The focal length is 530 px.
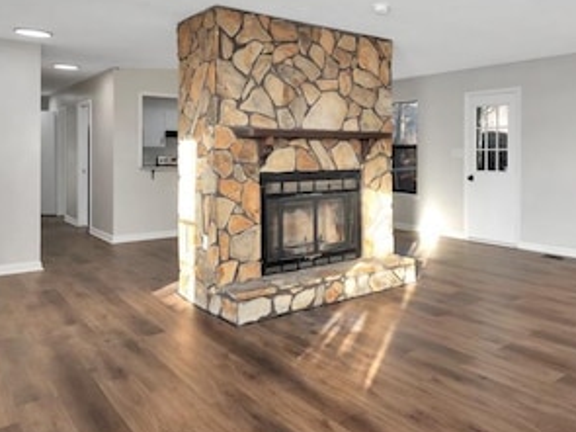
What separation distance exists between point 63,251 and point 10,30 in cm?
292

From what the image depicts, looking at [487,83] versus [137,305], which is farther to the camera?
[487,83]

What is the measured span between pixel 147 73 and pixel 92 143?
1.55m

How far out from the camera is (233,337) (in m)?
3.85

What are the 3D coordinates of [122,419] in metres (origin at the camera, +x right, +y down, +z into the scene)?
(-0.71, 0.91, 2.84)

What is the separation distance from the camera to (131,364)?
3500mm

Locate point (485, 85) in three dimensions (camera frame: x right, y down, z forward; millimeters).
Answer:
(2564, -1705, 6466)

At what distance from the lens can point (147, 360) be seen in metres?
3.55

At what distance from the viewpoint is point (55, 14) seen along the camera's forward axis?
4668mm

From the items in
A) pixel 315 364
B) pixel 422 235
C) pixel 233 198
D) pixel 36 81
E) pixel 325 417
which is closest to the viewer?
pixel 325 417

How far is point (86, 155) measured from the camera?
29.9 feet

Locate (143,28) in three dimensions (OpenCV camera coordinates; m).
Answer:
(-1.22, -1.68, 5.01)

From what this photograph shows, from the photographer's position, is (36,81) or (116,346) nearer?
(116,346)

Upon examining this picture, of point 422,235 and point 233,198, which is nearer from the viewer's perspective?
point 233,198

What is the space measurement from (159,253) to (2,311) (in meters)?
2.31

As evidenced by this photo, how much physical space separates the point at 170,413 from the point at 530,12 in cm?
360

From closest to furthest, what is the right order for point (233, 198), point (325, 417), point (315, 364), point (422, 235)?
point (325, 417) < point (315, 364) < point (233, 198) < point (422, 235)

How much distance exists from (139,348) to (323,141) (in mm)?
2132

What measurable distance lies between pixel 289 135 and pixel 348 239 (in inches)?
46.0

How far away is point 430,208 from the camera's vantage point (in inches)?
298

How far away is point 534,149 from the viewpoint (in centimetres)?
591

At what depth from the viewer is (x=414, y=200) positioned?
785cm

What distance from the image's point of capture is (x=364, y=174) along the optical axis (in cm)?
498
